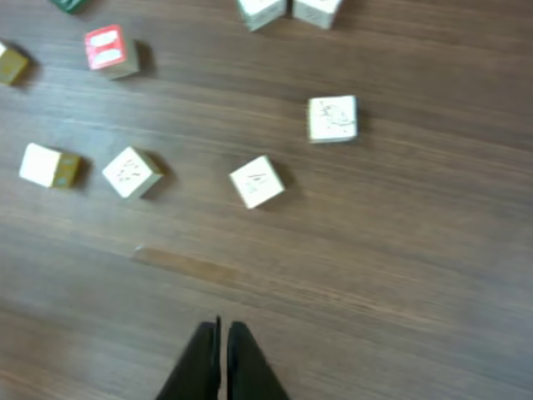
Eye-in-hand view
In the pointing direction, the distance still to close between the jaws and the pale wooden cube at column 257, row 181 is 20.4 cm.
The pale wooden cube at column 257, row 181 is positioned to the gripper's right.
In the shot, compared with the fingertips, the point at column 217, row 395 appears lower.
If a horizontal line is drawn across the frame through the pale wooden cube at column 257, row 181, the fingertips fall below it.
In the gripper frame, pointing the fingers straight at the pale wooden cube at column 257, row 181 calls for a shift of 2.5 cm to the right and 4.2 cm down.
